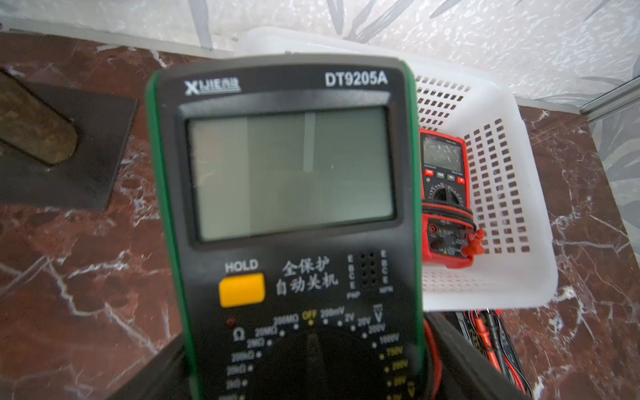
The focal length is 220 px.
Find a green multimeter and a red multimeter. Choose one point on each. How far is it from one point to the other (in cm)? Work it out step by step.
Green multimeter: at (285, 138), depth ≈ 6.4 cm
Red multimeter: at (452, 239), depth ≈ 26.8 cm
Offset in the image plane ≈ 18.0 cm
Depth offset = 26.8 - 6.4 = 20.4 cm
Distance = √(offset in the image plane² + depth offset²) = √(18.0² + 20.4²) = 27.2 cm
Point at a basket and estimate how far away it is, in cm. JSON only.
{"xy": [467, 107], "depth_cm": 31.8}
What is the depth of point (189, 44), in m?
0.358
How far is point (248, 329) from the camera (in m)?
0.064
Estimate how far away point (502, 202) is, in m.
0.280
